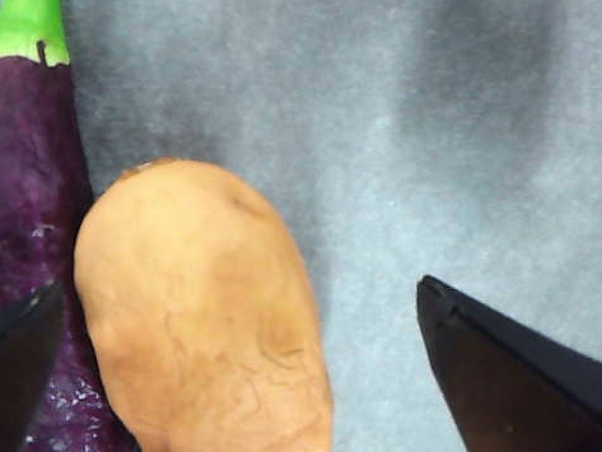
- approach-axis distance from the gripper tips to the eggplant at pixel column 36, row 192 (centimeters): 2.9
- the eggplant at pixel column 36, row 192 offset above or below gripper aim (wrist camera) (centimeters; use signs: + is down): -1.4
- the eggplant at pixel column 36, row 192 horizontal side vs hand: left
